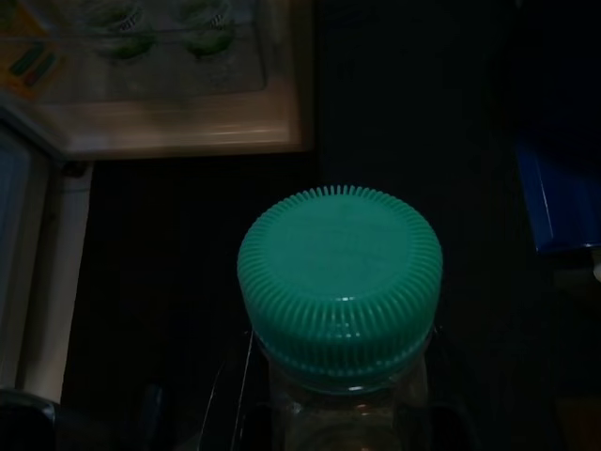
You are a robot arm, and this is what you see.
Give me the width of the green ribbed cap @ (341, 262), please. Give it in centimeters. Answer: Around 3.5 centimetres.
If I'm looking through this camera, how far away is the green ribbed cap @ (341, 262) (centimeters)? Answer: Around 6.4 centimetres.
